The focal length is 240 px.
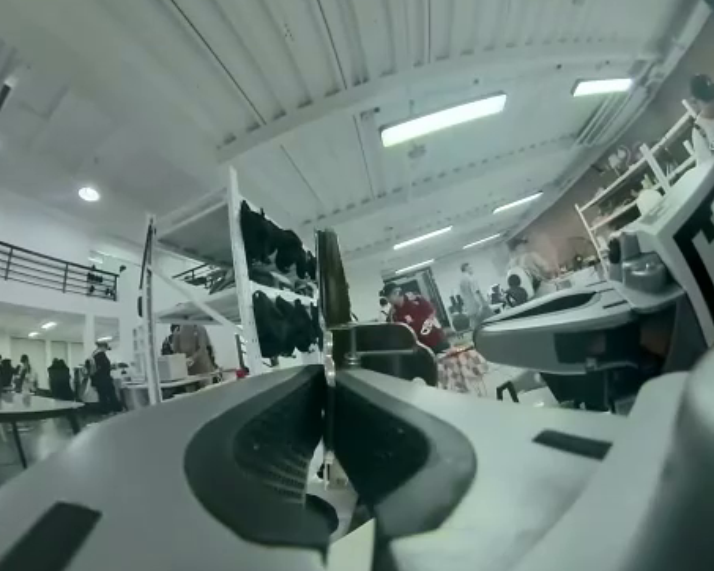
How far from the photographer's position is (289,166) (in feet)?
7.212

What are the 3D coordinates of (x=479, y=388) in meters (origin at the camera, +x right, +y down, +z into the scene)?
(1.277, 1.081, 2.333)

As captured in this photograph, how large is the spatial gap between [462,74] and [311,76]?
122.0 centimetres

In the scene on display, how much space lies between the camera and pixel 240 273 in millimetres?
803

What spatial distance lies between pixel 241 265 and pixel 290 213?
2565 millimetres

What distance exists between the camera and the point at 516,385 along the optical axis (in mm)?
1308

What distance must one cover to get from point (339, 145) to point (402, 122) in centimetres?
78.0

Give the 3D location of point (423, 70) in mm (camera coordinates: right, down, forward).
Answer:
(589, -1655, 1415)

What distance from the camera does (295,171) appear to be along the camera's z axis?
2.313 m

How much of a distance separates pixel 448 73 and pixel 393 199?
2.068 m

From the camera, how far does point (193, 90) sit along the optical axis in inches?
41.41

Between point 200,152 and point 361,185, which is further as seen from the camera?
point 361,185

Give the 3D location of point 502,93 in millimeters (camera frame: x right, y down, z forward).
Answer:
(1281, -1524, 1480)

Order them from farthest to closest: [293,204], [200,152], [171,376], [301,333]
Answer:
[293,204]
[171,376]
[200,152]
[301,333]

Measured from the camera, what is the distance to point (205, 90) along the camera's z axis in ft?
3.597

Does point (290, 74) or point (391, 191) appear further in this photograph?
point (391, 191)

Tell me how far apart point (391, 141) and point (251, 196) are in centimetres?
163.3

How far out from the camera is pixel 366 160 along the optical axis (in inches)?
98.00

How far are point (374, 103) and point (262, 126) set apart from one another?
93.3cm

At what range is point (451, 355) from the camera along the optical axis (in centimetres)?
238.9

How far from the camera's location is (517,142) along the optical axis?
2885 mm

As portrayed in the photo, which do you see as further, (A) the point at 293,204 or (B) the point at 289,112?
(A) the point at 293,204

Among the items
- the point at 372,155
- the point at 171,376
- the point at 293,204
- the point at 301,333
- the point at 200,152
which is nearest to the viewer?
the point at 301,333
